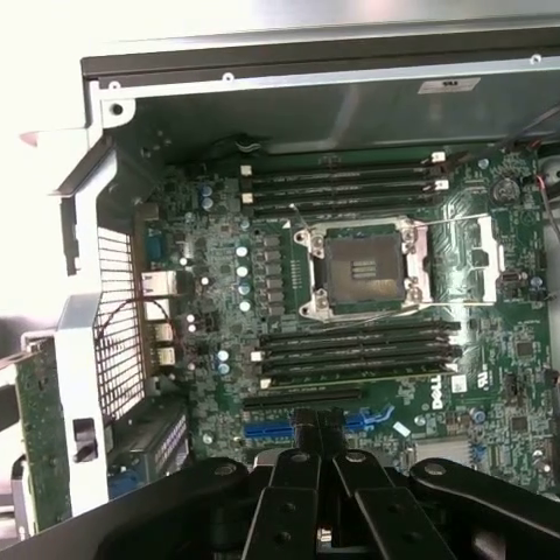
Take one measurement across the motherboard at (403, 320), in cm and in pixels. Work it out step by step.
Physical size ≈ 30.5 cm
Edges: (148, 320), (546, 320)
Size in pixels = 546 − 148 = 398 px
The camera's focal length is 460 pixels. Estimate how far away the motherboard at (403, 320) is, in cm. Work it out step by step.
Depth = focal length × physical size / size in pixels = 460 × 30.5 / 398 = 35.3 cm
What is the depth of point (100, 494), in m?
0.203
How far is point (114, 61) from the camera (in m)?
0.200
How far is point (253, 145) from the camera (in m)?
0.327
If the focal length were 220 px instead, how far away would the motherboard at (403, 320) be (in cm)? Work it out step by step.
Depth = focal length × physical size / size in pixels = 220 × 30.5 / 398 = 16.9 cm
